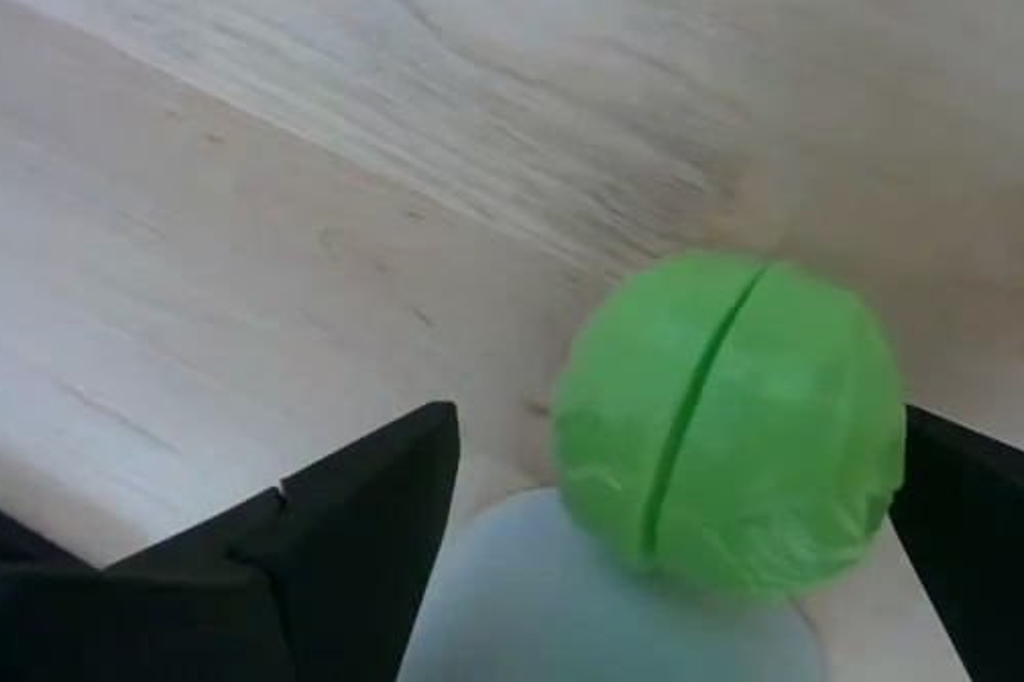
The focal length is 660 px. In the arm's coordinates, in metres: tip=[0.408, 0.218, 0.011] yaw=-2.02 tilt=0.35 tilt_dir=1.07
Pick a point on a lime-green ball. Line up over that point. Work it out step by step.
Lime-green ball: at (729, 424)
Spot straight below the gripper: (670, 436)
Gap right in the image ~ 0.013 m
Gap up in the image ~ 0.014 m
Image right, in the arm's axes = (cos(yaw), sin(yaw)) = (cos(-2.02), sin(-2.02)) = (-0.434, -0.901)
Image up, in the arm's axes = (-sin(yaw), cos(yaw)) = (0.901, -0.434)
Move = gap right * image right + gap up * image up = 0.013 * (-0.434, -0.901) + 0.014 * (0.901, -0.434) = (0.007, -0.018) m
Target = tip + move = (0.408, 0.218) + (0.007, -0.018) = (0.415, 0.200) m
Length of the move = sqrt(0.007**2 + (-0.018)**2) = 0.019 m
Lined up to begin with (within 0.02 m)? 0.019 < 0.02, so yes
